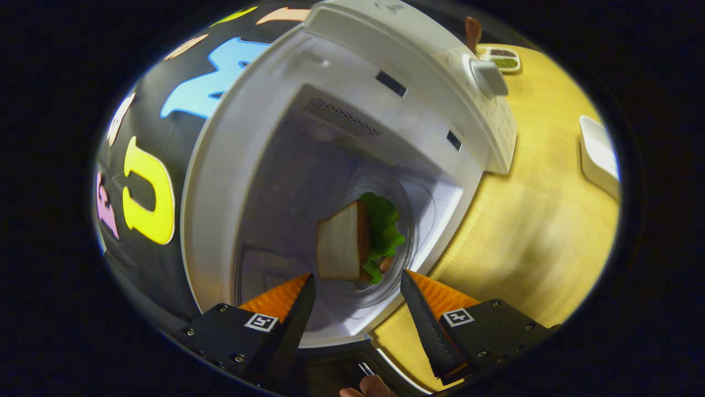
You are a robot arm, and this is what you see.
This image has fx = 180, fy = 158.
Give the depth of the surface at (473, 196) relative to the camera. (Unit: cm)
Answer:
18.9cm from the camera.
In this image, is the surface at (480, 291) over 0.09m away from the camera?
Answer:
yes
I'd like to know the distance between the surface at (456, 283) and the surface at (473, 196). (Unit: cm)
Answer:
~12.7cm
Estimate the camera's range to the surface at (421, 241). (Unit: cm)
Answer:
Its depth is about 19.3cm.
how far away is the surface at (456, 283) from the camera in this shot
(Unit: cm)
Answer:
It's about 17.0cm away.
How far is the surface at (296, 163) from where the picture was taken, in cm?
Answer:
I'd estimate 33.1cm.
